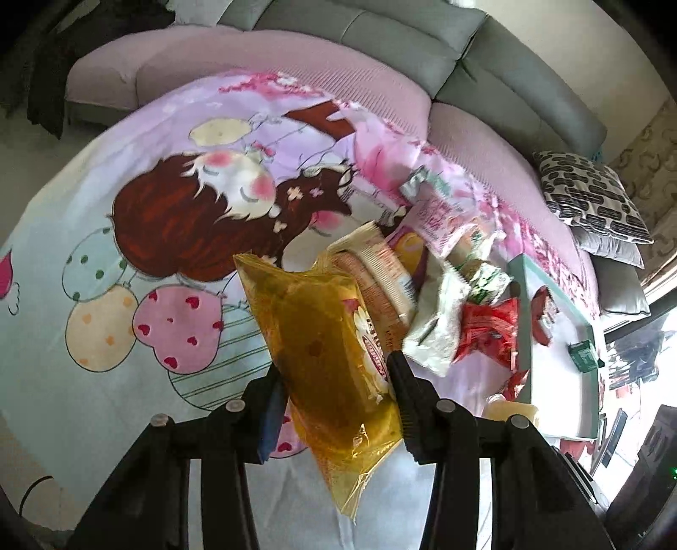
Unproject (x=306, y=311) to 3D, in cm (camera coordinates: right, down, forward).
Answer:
(-1.1, 0.8, 9.6)

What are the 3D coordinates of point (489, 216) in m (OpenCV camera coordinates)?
(0.234, -0.114, 0.339)

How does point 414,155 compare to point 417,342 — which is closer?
point 417,342

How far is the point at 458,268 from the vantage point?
219mm

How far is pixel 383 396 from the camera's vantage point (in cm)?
9.0

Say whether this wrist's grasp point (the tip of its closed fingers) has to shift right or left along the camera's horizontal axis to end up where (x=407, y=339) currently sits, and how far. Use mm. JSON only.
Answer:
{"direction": "right", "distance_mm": 46}

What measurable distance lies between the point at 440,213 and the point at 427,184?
0.118 ft

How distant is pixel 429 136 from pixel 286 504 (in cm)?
67.4

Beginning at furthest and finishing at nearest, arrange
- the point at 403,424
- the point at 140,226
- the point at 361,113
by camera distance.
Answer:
1. the point at 361,113
2. the point at 140,226
3. the point at 403,424

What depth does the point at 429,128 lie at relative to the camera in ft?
1.752

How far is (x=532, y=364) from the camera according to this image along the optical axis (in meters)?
0.203

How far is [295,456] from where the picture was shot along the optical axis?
5.43 inches

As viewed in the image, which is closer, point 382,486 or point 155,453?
point 155,453

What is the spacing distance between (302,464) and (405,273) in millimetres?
147

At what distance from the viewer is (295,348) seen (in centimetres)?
9.6

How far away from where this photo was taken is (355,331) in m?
0.094

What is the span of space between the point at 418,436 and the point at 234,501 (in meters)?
0.055

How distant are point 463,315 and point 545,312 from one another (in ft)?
0.577

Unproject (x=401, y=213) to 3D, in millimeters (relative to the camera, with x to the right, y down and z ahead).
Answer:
(68, -82, 261)

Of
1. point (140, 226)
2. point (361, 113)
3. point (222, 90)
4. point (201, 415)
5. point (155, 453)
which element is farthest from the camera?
point (361, 113)

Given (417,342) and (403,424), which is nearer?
(403,424)

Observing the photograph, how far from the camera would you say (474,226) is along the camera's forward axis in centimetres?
23.0

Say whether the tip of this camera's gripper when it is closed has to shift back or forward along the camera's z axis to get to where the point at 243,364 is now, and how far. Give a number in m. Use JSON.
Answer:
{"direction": "forward", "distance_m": 0.021}

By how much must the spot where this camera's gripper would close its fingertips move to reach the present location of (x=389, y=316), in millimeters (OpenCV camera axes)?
(34, -18, 37)

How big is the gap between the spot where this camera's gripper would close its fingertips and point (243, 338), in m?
0.066

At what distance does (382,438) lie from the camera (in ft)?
0.288

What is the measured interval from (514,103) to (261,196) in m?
1.054
